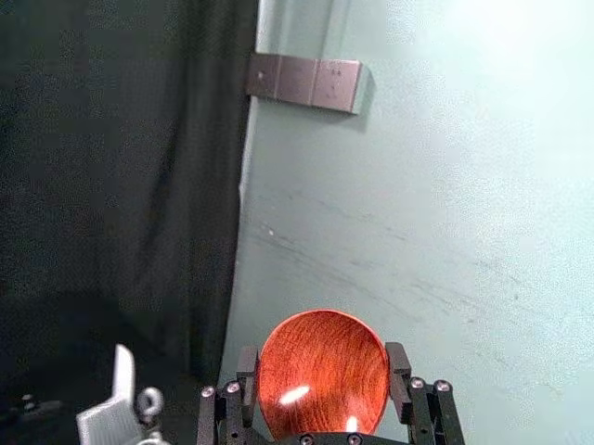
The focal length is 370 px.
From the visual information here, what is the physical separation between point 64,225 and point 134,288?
21.9 centimetres

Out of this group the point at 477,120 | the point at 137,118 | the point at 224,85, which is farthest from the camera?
the point at 224,85

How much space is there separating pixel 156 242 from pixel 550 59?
0.803 metres

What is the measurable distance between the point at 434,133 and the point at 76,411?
70.6 centimetres

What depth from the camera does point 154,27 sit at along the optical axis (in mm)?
662

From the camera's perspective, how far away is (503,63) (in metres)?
0.557

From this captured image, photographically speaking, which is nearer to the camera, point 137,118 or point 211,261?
point 137,118

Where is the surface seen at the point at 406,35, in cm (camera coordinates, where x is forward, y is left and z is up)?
(63.5, -19.4, 32.9)

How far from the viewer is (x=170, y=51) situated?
69.3 centimetres

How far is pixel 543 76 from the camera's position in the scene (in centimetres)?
53.2

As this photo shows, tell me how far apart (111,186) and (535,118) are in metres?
0.754

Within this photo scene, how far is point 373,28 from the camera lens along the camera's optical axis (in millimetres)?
667

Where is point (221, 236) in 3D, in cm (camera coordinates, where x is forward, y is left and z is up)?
(87.7, 18.0, -3.3)

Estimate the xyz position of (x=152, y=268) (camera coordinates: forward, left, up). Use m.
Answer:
(0.852, 0.336, -0.106)

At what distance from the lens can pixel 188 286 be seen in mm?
914

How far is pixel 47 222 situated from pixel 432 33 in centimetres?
77.0

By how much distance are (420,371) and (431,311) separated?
0.411 ft

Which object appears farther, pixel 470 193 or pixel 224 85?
pixel 224 85

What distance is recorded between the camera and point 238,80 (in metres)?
0.792

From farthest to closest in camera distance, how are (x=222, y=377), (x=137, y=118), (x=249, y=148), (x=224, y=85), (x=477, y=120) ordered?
(x=222, y=377) → (x=249, y=148) → (x=224, y=85) → (x=137, y=118) → (x=477, y=120)

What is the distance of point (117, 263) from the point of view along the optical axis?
0.801m

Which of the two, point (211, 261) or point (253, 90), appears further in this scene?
point (211, 261)

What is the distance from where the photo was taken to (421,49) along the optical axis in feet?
2.047
